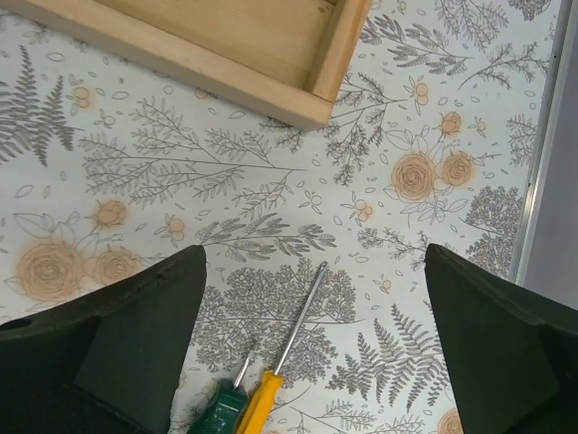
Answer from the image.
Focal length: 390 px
[request] Would an arrow drawn from the gripper pointing away from the dark green screwdriver handle located at <220, 418> aim to the right or left?
[a] right [b] left
[reply] a
[request] Swiping the dark green screwdriver handle located at <220, 418> toward the gripper: left or right, from the camera's view?
[a] left [b] right
[reply] b
